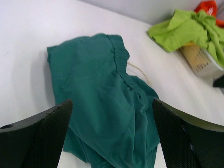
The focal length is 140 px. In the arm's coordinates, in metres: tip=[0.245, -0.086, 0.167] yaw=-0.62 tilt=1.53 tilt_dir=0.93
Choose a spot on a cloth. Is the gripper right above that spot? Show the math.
Cloth: at (105, 105)
Spot straight below the gripper: (90, 122)
Gap right in the picture ≈ 0.018 m
Gap up in the picture ≈ 0.026 m
Picture right, in the arm's axes = (cos(yaw), sin(yaw)) = (cos(-0.62), sin(-0.62)) = (0.814, -0.581)
Picture up, in the arm's axes = (-sin(yaw), cos(yaw)) = (0.581, 0.814)
Move = gap right · picture right + gap up · picture up = 0.018 · (0.814, -0.581) + 0.026 · (0.581, 0.814) = (0.030, 0.011) m
Target = tip + move = (0.245, -0.086) + (0.030, 0.011) = (0.275, -0.075) m
Distance to move = √(0.030² + 0.011²) = 0.032 m
Lined up (within 0.02 m)? 0.032 ≥ 0.02, so no
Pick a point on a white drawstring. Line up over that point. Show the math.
White drawstring: at (139, 70)
Spot straight below the gripper: (90, 122)
Gap right in the picture ≈ 0.187 m
Gap up in the picture ≈ 0.251 m
Picture right, in the arm's axes = (cos(yaw), sin(yaw)) = (cos(-0.62), sin(-0.62)) = (0.814, -0.581)
Picture up, in the arm's axes = (-sin(yaw), cos(yaw)) = (0.581, 0.814)
Move = gap right · picture right + gap up · picture up = 0.187 · (0.814, -0.581) + 0.251 · (0.581, 0.814) = (0.298, 0.096) m
Target = tip + move = (0.245, -0.086) + (0.298, 0.096) = (0.543, 0.010) m
Distance to move = √(0.298² + 0.096²) = 0.313 m
Lined up before the move (within 0.02 m)? 0.313 ≥ 0.02, so no
